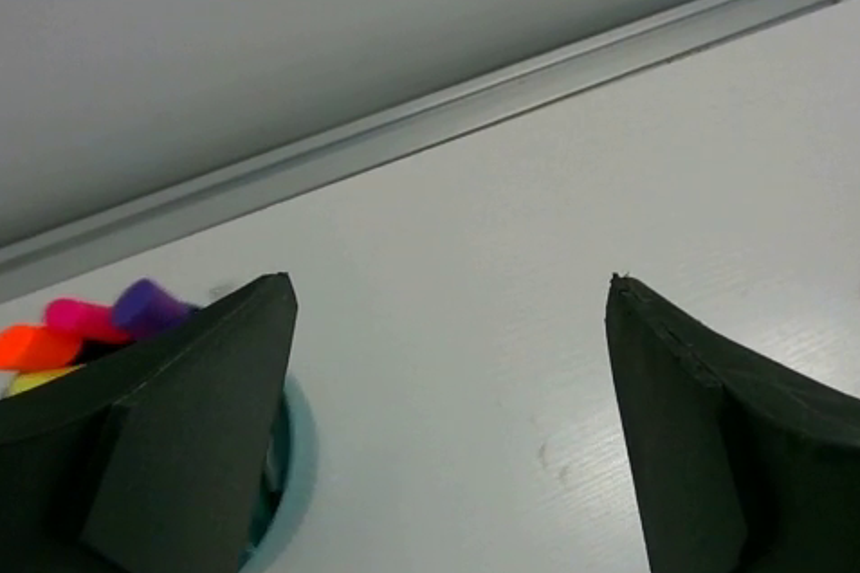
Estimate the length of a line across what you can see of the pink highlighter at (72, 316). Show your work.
Physical span ≈ 3.6 cm
Endpoints: (45, 310), (123, 329)
Apparent span = √((123 − 45)² + (329 − 310)²) = 80 px
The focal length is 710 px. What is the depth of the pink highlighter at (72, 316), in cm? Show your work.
Depth = focal length × physical span ÷ apparent span = 710 × 3.6 ÷ 80 = 31.9 cm
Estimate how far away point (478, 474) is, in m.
0.415
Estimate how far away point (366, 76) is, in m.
0.521
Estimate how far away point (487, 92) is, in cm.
54.2
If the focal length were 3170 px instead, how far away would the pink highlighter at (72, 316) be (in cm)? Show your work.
Depth = focal length × physical span ÷ apparent span = 3170 × 3.6 ÷ 80 = 142.7 cm
